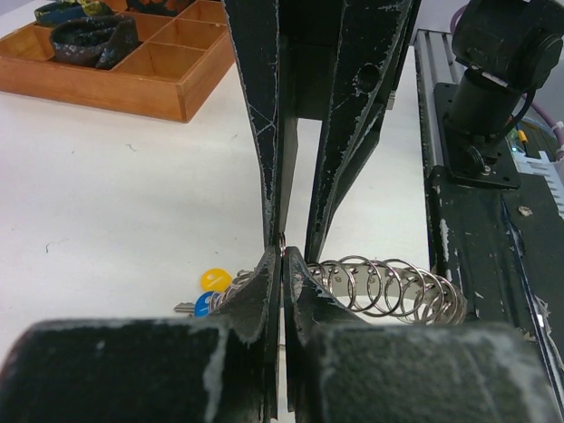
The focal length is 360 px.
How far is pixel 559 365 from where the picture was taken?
0.230 meters

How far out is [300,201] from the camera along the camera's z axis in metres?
0.331

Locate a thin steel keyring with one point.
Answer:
(282, 244)

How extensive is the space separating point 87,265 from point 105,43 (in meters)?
0.261

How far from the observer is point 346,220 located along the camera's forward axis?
12.50 inches

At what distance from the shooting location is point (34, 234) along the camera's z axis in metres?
0.297

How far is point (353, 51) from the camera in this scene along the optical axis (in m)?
0.115

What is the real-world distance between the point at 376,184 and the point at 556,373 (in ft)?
0.656

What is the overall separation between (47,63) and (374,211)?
39.5cm

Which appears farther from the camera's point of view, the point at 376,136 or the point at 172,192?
the point at 172,192

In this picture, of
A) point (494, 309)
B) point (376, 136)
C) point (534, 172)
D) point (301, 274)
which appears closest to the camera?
point (301, 274)

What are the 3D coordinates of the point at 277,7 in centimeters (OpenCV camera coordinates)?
(-0.1, -6.6, 11.4)

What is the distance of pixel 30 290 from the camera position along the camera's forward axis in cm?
26.2

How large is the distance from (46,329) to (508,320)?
0.973 ft

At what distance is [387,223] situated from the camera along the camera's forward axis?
0.316m

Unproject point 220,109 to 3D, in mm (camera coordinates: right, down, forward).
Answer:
(-75, -125, 432)

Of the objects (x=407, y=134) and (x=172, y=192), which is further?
(x=407, y=134)

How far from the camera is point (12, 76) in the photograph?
1.384ft
